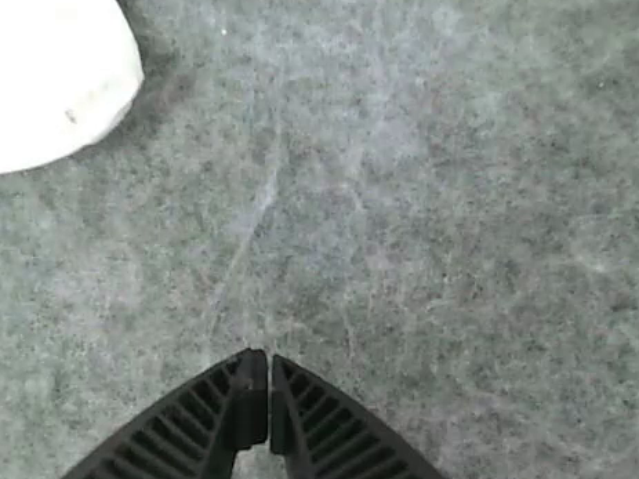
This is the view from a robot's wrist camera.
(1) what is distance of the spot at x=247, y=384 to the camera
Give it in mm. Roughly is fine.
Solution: 115 millimetres
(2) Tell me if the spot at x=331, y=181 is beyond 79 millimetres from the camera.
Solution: Yes
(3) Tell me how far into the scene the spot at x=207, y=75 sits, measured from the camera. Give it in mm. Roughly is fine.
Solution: 148 millimetres
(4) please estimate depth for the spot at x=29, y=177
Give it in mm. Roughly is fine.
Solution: 146 millimetres
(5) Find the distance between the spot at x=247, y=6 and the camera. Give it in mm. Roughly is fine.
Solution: 150 millimetres
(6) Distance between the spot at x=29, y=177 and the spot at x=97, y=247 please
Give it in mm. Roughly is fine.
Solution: 24 millimetres
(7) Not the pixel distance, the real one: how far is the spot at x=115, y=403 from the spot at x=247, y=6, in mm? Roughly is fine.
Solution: 97 millimetres
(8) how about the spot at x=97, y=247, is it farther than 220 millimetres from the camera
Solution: No
